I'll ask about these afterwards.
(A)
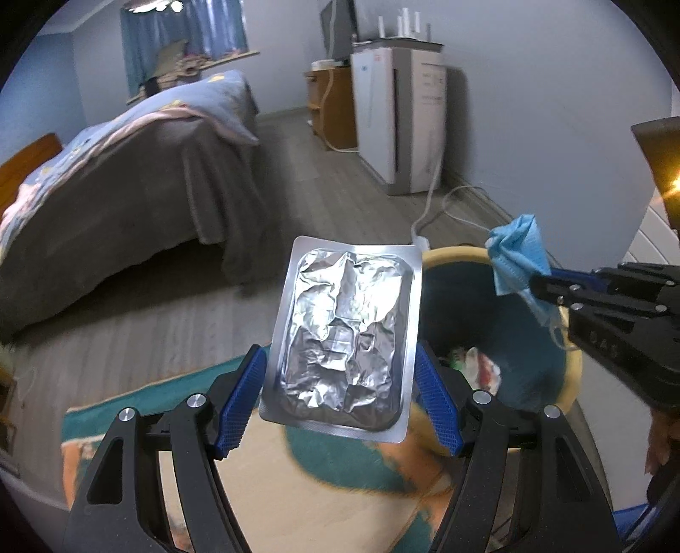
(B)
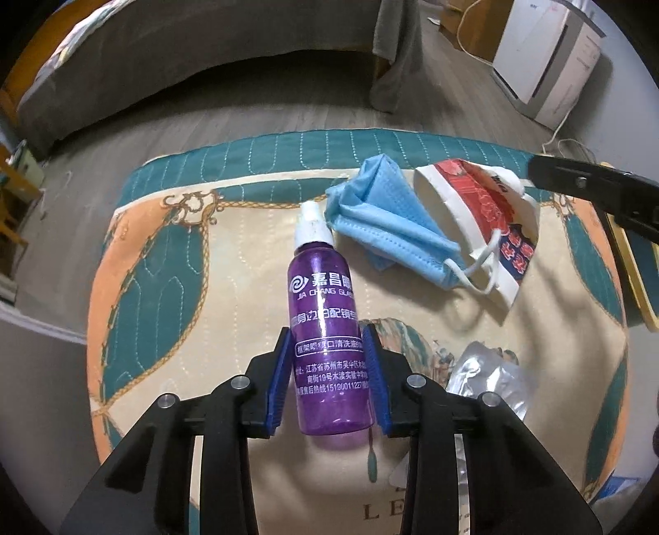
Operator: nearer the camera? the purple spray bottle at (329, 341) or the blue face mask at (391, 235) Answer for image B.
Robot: purple spray bottle
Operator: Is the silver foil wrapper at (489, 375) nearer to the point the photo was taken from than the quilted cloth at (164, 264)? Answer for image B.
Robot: Yes.
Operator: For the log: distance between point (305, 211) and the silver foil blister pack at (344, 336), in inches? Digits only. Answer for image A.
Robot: 34.5
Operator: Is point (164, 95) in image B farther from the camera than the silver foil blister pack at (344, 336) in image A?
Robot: Yes.
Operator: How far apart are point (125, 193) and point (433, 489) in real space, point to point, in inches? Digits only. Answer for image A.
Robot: 32.5
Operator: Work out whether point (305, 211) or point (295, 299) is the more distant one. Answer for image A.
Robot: point (305, 211)
